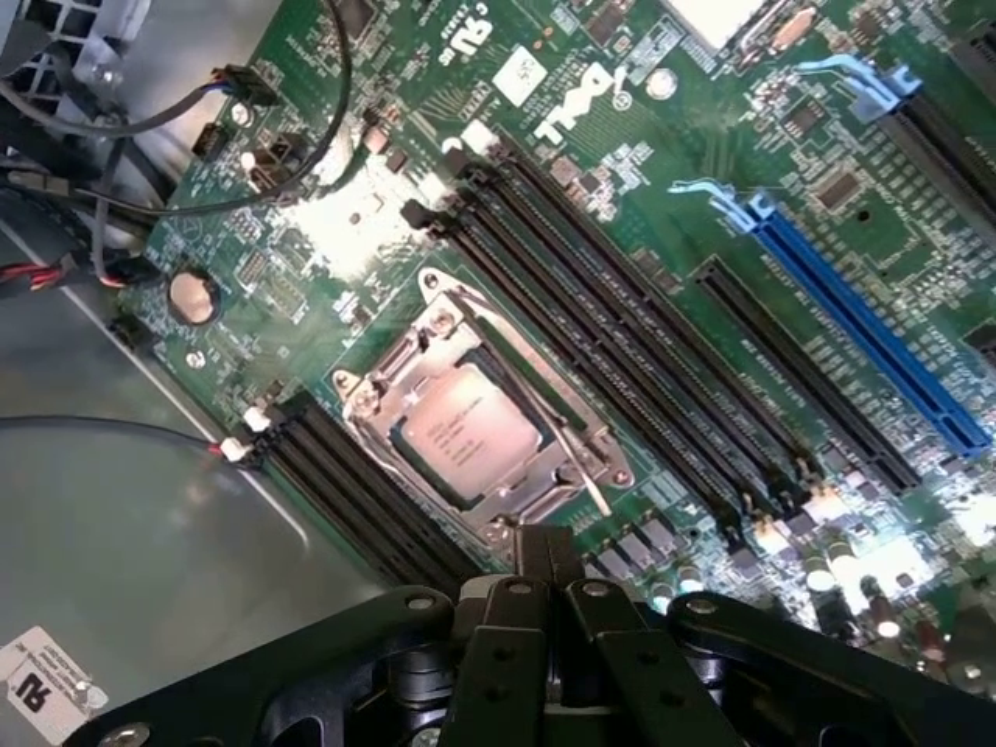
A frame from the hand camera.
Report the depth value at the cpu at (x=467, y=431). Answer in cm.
~22.1 centimeters.
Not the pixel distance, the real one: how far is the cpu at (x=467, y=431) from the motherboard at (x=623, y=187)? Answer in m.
~0.098 meters.
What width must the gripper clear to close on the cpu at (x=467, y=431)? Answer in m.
~0.044 meters.
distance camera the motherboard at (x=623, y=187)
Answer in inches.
~7.3 inches.
